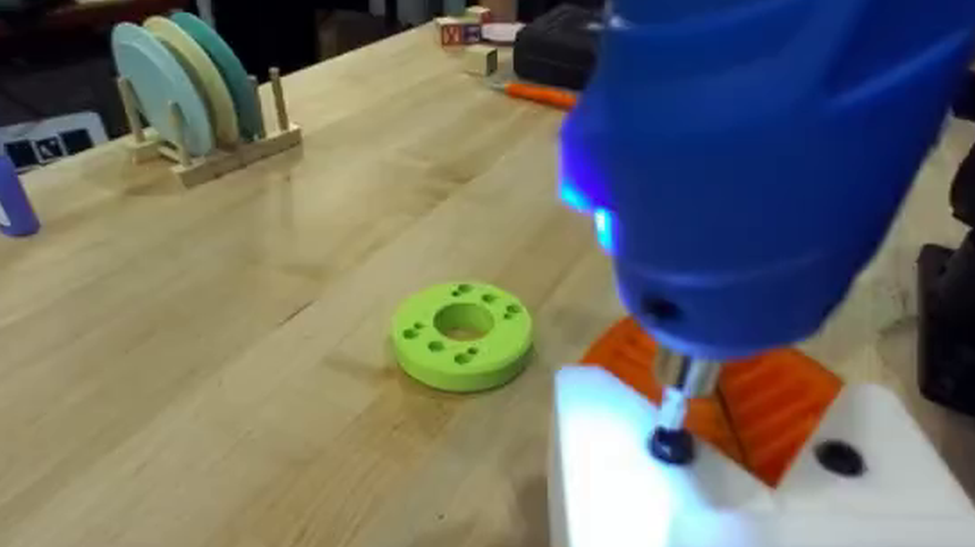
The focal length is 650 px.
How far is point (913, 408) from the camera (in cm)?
40.8
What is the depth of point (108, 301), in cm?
43.1
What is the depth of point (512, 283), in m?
0.48
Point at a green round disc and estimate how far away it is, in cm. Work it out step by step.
Pixel: (464, 322)
Endpoints: (392, 337), (530, 337)
Size in pixels = 530 - 392 = 138 px
True size ≈ 8.3 cm
Depth = focal length * true size / size in pixels = 650 * 8.3 / 138 = 39.1 cm
